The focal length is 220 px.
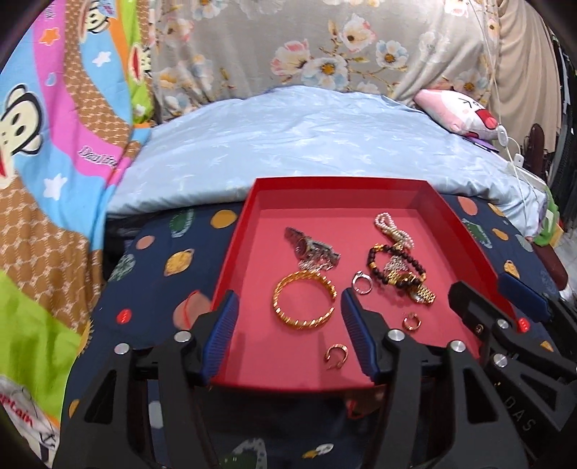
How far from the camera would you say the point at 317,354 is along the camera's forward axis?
0.155 meters

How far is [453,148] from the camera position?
47.0 centimetres

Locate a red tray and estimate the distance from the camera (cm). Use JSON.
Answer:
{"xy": [231, 252], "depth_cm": 18.0}

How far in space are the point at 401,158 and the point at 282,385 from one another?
0.411 m

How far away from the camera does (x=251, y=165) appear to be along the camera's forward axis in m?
0.346

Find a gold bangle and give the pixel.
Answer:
(305, 301)

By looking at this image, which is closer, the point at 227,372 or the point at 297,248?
the point at 227,372

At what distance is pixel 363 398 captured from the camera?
0.122 meters

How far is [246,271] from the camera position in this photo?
8.81 inches

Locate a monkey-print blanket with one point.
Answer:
(54, 162)

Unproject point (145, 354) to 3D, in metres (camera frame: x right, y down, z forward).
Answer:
(-0.057, 0.048, 0.065)

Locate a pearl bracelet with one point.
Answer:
(391,227)

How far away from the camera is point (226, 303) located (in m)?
0.104

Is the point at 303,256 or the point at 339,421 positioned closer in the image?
the point at 339,421

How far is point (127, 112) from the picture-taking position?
0.446 metres

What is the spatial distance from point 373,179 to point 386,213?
4.7 cm

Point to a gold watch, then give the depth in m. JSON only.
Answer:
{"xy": [418, 289], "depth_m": 0.181}

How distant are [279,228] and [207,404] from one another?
8.23 inches

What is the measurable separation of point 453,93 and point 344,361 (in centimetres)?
114.5

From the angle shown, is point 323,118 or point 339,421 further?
point 323,118

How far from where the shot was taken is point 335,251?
24.0cm

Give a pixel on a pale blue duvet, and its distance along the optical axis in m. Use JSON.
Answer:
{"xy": [307, 144], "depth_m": 0.409}

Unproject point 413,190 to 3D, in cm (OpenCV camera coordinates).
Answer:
(17.6, -6.3, 27.4)
